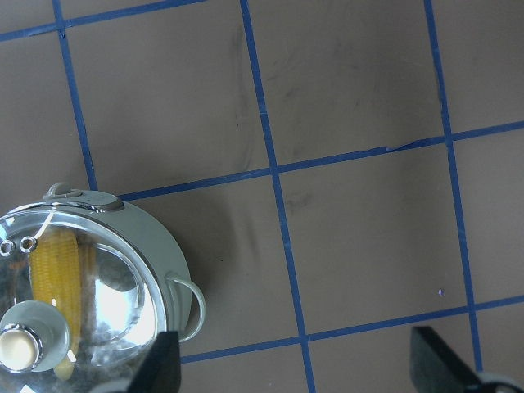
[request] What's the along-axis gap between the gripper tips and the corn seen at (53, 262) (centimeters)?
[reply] Approximately 22.3 centimeters.
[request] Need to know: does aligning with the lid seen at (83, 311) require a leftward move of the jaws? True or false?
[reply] true
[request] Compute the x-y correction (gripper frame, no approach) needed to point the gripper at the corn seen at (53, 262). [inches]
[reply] Go 8.9 inches left and 1.1 inches down.
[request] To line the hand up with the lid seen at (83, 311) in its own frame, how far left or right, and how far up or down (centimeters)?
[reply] Go 19.9 centimeters left and 8.1 centimeters down.
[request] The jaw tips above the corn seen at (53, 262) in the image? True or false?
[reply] False.
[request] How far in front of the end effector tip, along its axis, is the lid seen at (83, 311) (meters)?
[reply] Around 0.224 meters to go.
